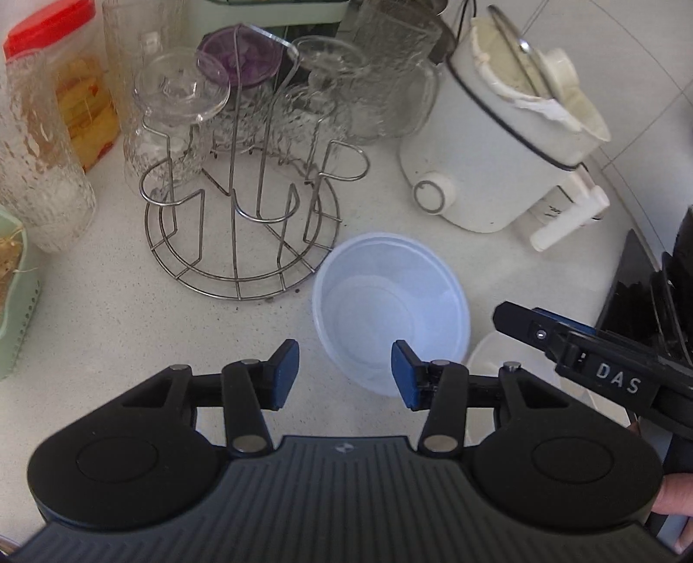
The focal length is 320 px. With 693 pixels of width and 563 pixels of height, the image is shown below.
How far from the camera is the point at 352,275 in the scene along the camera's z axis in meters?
0.270

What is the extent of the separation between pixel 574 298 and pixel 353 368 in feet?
1.130

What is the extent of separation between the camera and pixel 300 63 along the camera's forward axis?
0.614 ft

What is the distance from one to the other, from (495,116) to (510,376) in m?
0.215

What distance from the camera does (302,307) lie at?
24.8cm

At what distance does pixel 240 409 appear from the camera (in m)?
0.072

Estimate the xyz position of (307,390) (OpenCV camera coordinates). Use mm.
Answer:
(-28, 85, 222)

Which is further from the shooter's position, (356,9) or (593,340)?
(356,9)

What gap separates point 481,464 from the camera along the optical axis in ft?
0.168

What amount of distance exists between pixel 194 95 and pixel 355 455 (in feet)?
0.629

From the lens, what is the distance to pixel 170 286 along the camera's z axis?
8.75 inches

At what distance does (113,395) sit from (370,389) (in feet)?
0.597

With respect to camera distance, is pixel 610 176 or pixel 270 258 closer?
pixel 270 258

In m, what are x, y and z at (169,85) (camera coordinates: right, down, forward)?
(-0.105, -0.110, 0.147)

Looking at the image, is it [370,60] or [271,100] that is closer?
[271,100]

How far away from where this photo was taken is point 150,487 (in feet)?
0.134

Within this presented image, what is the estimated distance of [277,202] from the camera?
27.8 cm
